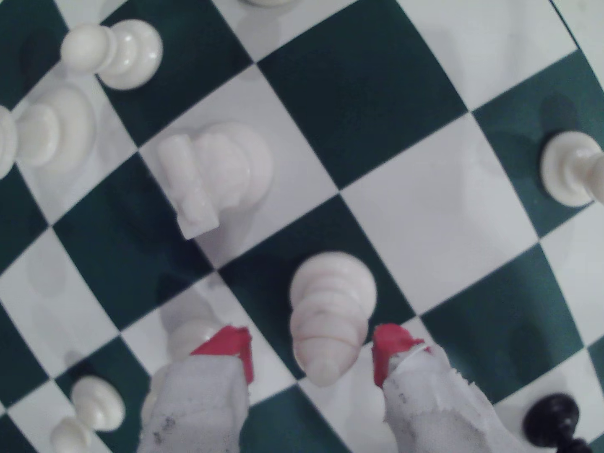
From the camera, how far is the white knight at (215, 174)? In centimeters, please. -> 10.0 centimeters
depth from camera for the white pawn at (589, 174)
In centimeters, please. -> 9.5 centimeters
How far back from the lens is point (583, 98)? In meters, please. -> 0.112 meters
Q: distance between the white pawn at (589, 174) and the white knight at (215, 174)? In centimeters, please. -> 7.8 centimeters
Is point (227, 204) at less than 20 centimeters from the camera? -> yes
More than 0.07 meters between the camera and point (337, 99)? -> yes
